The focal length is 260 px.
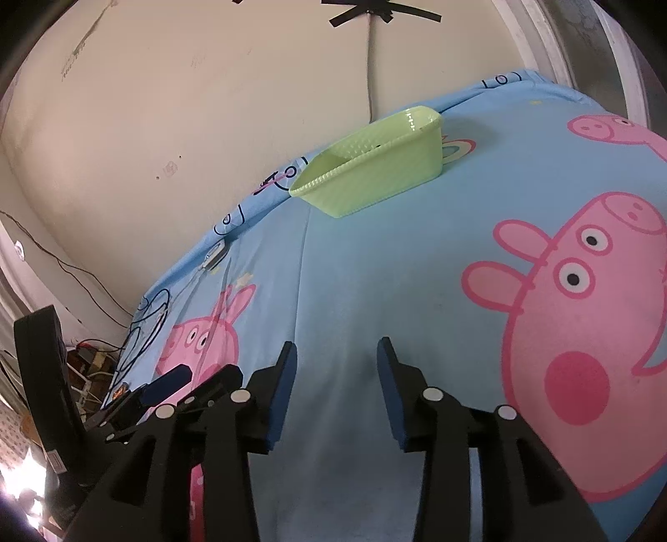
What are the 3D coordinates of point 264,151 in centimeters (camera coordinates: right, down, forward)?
(-13.2, -24.1, 41.0)

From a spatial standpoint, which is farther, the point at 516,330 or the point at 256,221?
the point at 256,221

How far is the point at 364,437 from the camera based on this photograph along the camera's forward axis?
0.342ft

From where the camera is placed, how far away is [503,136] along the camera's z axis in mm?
207

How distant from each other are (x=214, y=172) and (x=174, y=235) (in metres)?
0.193

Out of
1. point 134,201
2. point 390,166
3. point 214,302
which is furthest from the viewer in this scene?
point 134,201

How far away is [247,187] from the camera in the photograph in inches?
17.83

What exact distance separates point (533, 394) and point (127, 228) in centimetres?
75.0

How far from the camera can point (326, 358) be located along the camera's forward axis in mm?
152

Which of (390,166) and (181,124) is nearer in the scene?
(390,166)

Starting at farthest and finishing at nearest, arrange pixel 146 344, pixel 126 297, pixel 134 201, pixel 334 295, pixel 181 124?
pixel 126 297, pixel 134 201, pixel 146 344, pixel 181 124, pixel 334 295

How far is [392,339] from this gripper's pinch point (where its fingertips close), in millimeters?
31

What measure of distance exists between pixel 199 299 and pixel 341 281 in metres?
0.264

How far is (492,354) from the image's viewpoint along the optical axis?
0.322ft

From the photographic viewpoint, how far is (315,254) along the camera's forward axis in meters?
0.242

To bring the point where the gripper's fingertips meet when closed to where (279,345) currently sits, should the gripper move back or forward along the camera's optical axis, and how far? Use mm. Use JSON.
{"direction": "forward", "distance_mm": 55}

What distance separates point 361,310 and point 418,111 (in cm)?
27.4

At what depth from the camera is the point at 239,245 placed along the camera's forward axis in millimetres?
400

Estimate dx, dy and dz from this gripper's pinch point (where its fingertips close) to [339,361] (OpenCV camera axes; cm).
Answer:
(0.1, 0.9, 1.5)

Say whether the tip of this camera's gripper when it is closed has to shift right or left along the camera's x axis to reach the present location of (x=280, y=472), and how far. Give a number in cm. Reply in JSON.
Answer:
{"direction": "left", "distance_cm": 3.2}

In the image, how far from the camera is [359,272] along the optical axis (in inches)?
7.48

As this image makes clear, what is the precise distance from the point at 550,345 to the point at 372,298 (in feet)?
0.368

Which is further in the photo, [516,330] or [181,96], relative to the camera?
[181,96]

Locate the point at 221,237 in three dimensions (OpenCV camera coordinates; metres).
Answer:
(-0.229, -0.094, 0.468)

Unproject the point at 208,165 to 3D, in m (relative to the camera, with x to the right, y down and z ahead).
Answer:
(-0.247, -0.230, 0.411)

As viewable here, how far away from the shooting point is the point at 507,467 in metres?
0.042

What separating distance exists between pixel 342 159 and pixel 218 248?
0.280 meters
